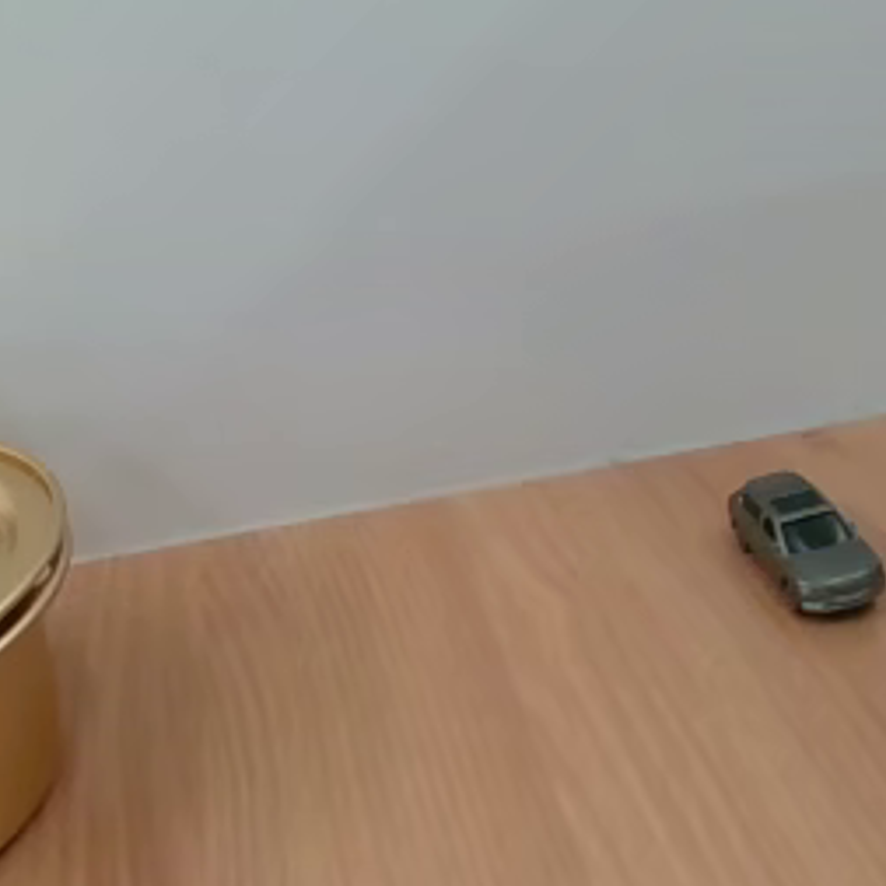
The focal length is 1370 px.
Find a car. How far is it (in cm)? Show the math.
Position in the image: (814, 555)
Edge pixels: (770, 574), (840, 516)
Span in pixels = sqrt((840 - 770)^2 + (574 - 516)^2) = 91 px
Physical span ≈ 2.8 cm
Depth = focal length * physical span / span in pixels = 1370 * 2.8 / 91 = 42.2 cm
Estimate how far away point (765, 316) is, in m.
0.48
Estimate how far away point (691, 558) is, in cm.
43.7
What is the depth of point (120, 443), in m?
0.49
